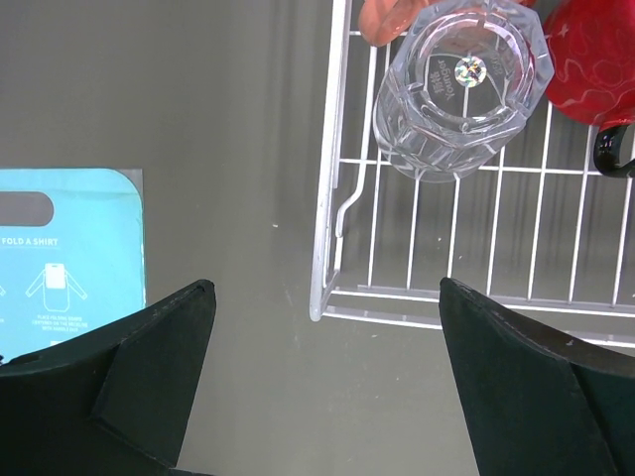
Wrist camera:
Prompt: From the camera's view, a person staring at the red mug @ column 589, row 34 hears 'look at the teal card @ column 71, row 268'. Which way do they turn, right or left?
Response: Left.

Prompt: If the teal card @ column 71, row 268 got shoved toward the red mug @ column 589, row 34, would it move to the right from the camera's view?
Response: Yes.

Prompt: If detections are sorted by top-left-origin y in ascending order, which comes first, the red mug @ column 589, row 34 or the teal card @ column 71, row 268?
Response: The red mug.

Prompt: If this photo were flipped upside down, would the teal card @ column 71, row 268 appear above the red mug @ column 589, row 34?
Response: Yes.

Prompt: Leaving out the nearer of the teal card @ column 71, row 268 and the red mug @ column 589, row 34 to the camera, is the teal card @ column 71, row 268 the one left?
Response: Yes.

